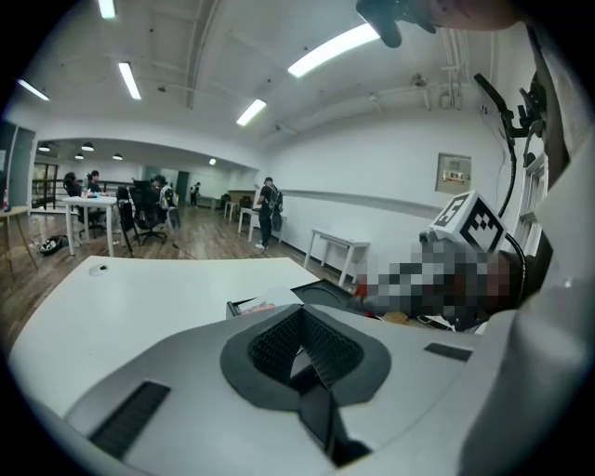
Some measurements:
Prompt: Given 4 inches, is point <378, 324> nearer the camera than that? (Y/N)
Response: Y.

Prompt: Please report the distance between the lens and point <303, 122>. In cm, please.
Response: 278.8 centimeters.

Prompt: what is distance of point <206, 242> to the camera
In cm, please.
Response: 254.7 centimeters.

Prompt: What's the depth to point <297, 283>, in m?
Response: 0.462 meters.

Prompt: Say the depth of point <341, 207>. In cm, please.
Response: 248.0 centimeters.

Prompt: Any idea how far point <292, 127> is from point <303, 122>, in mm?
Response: 410 millimeters.

